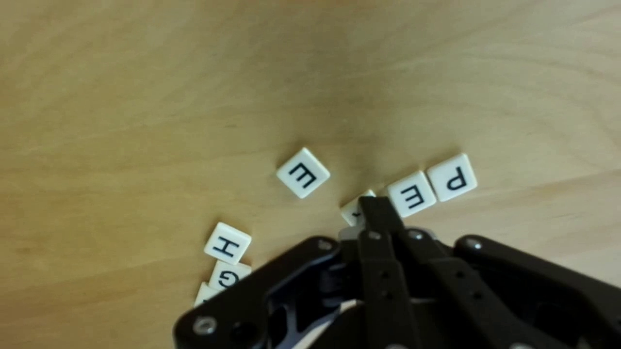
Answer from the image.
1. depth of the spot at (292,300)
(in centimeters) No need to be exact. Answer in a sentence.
The range from the camera to the spot at (292,300) is 10 cm.
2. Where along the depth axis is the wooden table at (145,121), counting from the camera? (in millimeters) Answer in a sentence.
The wooden table at (145,121) lies at roughly 157 mm from the camera.
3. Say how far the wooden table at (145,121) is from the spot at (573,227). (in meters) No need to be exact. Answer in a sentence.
Measured point to point, the wooden table at (145,121) and the spot at (573,227) are 0.22 m apart.
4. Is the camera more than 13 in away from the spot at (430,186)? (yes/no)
no
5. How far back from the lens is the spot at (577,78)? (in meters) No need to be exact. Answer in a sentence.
In camera coordinates, the spot at (577,78) has a depth of 0.15 m.
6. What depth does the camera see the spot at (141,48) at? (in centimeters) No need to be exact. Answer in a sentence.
The distance between the lens and the spot at (141,48) is 14 cm.
